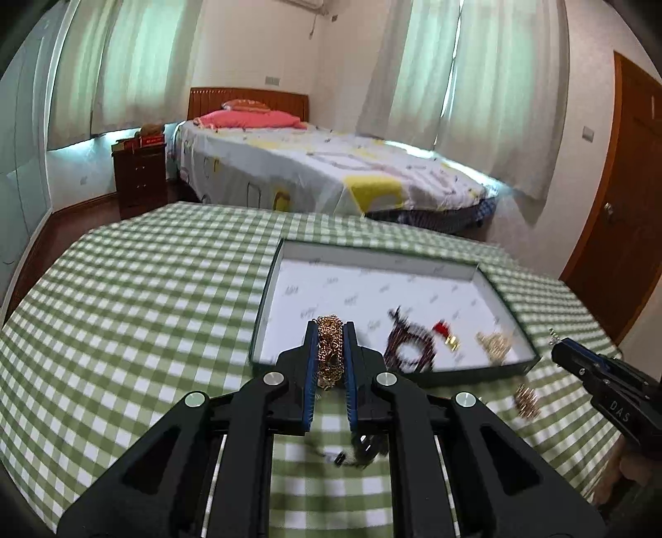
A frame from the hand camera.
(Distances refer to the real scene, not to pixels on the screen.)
Operator: how far apart the point at (x=311, y=102) and the point at (x=391, y=336)
Use a full sentence.
Robot: In the real scene, the point at (x=311, y=102) and the point at (x=391, y=336) are separated by 299.9 centimeters, point to point.
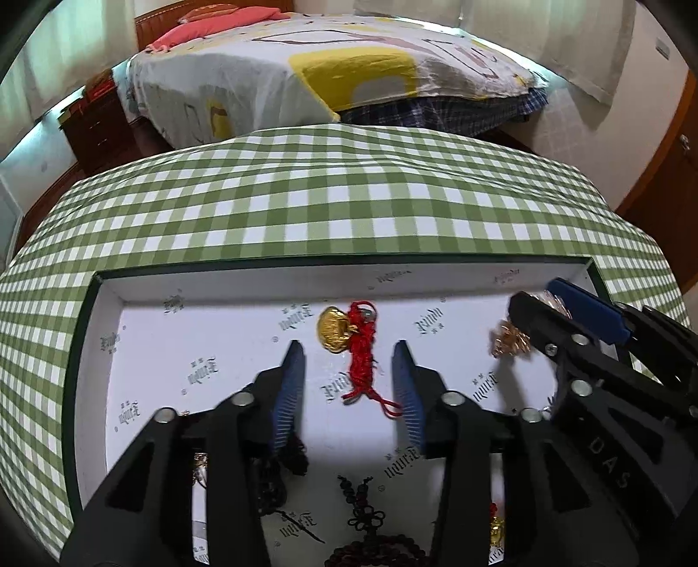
Operator: how far apart the point at (x=464, y=276) and the point at (x=260, y=268)
Use a full sentence.
Robot: In the real scene, the point at (x=464, y=276) and the point at (x=260, y=268) are separated by 10.6 centimeters, point to point.
